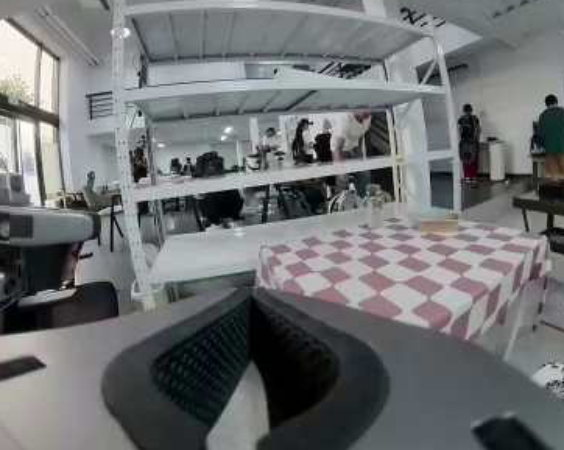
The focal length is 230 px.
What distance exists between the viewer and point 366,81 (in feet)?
3.487

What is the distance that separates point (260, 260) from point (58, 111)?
730.4 centimetres

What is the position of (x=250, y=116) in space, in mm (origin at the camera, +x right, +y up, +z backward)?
(-211, 747, -1490)

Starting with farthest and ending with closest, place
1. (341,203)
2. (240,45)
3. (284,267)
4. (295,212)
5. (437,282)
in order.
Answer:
(295,212), (341,203), (240,45), (284,267), (437,282)

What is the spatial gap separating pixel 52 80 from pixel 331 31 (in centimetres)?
725.5

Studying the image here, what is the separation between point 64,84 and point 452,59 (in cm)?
932.8

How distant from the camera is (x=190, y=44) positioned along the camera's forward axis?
107.0 centimetres

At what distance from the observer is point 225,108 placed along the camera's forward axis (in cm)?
131.0

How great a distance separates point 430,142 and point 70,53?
9.643 meters

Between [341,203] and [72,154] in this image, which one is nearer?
[341,203]

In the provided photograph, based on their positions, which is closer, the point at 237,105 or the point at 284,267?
the point at 284,267

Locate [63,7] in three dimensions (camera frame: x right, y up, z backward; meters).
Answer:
(-4.714, 4.517, -2.364)

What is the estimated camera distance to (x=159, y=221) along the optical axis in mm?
1420

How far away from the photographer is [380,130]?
4.082 m

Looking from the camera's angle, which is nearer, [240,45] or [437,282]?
[437,282]

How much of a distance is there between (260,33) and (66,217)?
1.448 m

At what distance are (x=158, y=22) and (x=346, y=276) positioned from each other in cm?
135.8

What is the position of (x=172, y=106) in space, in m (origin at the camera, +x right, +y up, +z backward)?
(-0.562, 0.597, -1.020)

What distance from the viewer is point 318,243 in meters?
0.887

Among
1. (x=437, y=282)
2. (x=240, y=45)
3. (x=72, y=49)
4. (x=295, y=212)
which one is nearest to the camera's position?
(x=437, y=282)

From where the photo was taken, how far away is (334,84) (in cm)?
101.2

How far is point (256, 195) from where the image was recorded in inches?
150.80

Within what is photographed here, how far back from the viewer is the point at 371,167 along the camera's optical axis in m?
1.173
